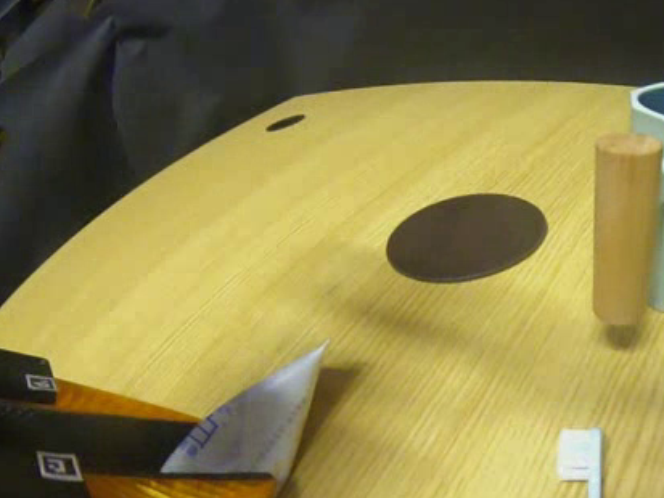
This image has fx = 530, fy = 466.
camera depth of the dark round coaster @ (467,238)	11 inches
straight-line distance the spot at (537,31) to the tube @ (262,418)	21 inches
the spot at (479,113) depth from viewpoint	19 inches
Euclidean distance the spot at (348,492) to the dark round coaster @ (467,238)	7 inches
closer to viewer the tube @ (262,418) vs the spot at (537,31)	the tube @ (262,418)
